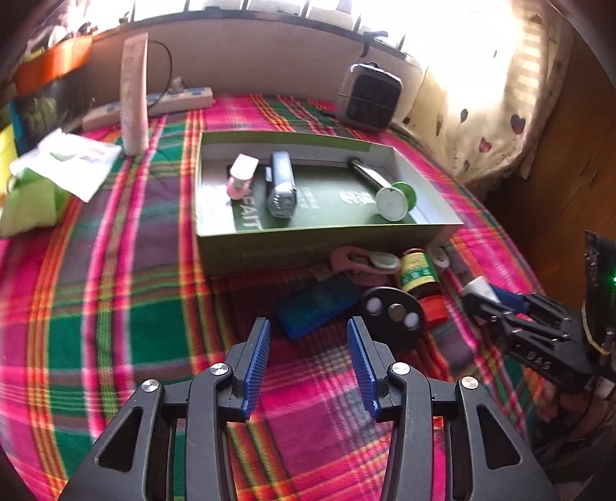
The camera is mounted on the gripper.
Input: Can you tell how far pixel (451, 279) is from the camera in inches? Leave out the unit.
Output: 8.0
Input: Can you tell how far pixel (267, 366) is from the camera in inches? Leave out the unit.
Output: 4.7
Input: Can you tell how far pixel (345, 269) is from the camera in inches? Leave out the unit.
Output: 6.1
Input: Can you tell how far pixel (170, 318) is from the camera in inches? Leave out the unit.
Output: 4.7
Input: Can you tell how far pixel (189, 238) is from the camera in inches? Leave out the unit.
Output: 6.2
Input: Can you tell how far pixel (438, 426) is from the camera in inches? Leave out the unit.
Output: 4.4
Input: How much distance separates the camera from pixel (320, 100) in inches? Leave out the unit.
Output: 19.9
